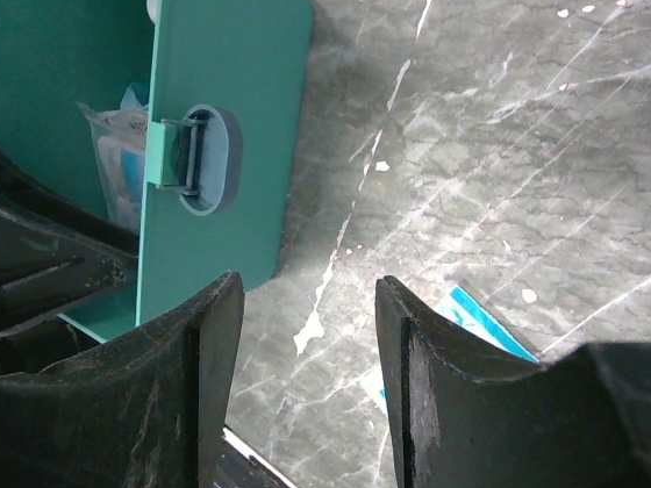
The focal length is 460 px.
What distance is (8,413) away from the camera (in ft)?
0.148

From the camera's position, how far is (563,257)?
0.239m

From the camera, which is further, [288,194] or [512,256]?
[288,194]

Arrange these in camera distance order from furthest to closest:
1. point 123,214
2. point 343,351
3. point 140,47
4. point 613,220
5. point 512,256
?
point 140,47 > point 343,351 > point 123,214 > point 512,256 > point 613,220

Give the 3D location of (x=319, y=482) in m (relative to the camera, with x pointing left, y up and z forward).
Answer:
(0.005, -0.181, 0.351)

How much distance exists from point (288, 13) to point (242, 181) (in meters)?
0.102

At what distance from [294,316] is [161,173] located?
0.544 feet

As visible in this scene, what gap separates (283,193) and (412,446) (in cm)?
23.5

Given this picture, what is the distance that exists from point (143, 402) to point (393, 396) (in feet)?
0.199

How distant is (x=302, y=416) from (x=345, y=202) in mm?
167

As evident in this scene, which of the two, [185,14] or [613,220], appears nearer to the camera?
[185,14]

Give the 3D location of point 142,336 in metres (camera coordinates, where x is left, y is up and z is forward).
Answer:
(0.037, -0.019, 0.093)

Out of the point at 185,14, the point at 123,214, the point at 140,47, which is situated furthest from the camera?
the point at 140,47

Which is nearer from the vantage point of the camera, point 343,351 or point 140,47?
point 343,351

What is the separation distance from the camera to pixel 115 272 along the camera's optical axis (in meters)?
0.255

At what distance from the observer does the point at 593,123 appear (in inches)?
8.69

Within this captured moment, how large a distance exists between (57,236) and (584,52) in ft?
0.908

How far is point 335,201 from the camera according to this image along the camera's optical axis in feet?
0.988

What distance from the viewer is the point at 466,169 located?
255 mm

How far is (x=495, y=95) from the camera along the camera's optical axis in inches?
9.47

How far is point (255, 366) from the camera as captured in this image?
14.30 inches

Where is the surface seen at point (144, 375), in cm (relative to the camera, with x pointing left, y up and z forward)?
(2.8, -2.0, 7.1)

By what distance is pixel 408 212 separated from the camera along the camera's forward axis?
0.277 meters
